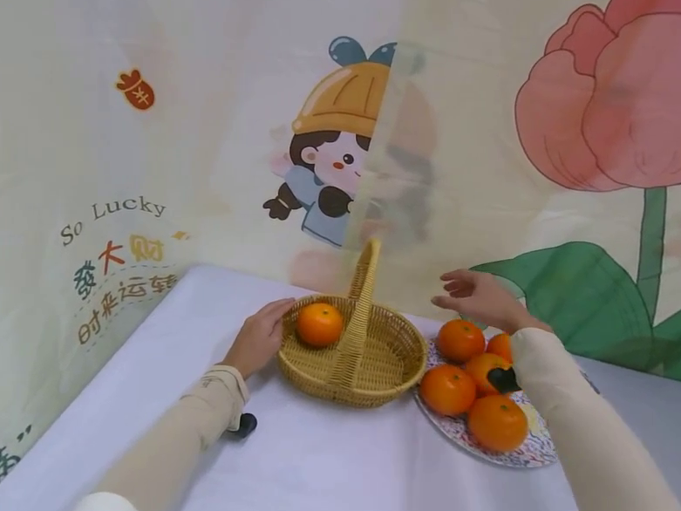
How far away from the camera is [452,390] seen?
612mm

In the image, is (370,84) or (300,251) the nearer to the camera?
(370,84)

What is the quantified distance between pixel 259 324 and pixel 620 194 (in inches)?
21.26

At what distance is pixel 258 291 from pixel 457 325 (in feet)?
1.226

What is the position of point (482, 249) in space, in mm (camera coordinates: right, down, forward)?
(225, -12, 677)

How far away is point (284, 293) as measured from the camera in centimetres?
80.6

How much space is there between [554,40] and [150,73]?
50.6cm

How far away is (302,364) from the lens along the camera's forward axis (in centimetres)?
68.9

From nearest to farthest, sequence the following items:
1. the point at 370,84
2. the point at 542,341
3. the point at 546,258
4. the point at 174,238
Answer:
the point at 542,341 < the point at 370,84 < the point at 546,258 < the point at 174,238

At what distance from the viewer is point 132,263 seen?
0.759 metres

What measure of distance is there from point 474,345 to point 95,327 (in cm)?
65.6

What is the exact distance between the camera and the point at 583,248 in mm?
643

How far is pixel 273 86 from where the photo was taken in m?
0.581

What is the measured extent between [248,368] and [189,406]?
0.112 m

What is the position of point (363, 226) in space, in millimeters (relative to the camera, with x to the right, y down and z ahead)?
(37, -55, 693)

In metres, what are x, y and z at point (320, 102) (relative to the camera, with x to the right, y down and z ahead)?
(-0.029, -0.249, 0.590)

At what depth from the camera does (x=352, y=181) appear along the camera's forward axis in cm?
64.3

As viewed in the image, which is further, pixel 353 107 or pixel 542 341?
pixel 353 107

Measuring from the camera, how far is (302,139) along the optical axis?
635 millimetres

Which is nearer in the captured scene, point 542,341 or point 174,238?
point 542,341

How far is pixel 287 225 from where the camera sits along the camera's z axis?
29.42 inches

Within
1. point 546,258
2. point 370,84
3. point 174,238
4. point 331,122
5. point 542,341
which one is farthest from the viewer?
point 174,238

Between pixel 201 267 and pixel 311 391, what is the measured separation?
1.214ft
